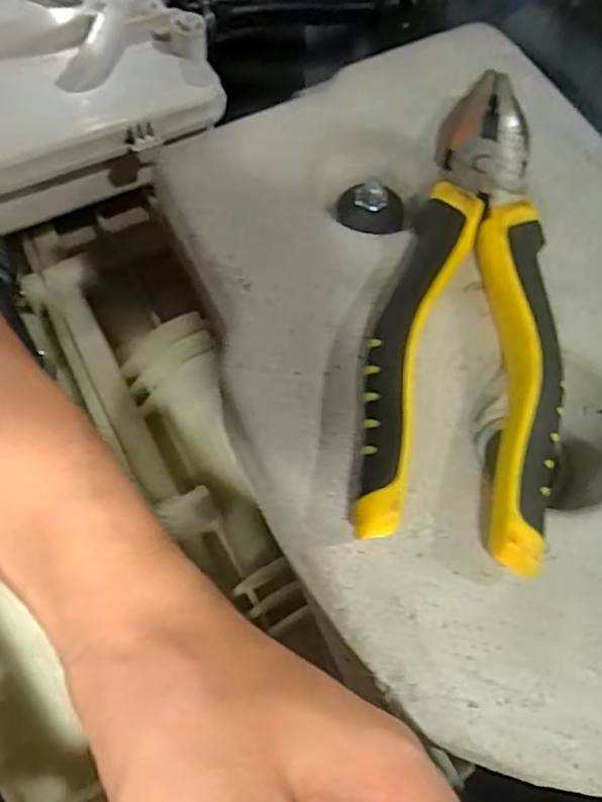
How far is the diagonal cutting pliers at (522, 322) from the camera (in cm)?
20.9
